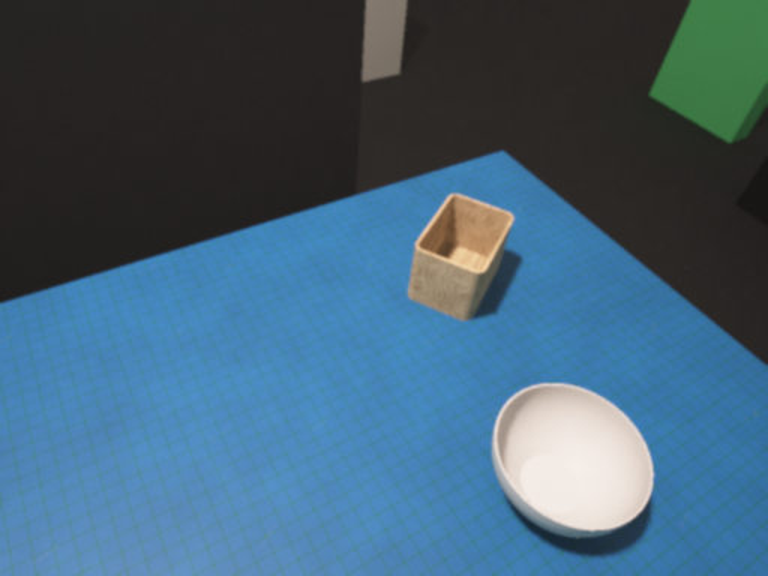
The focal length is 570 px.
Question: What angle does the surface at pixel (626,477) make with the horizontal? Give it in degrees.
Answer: 64

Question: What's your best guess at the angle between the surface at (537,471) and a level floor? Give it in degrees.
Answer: 0

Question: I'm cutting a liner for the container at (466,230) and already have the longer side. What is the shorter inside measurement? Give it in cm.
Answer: 5.7

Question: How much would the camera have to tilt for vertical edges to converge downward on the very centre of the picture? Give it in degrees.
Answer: 43

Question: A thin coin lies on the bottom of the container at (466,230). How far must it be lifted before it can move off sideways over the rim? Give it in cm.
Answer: 5.7

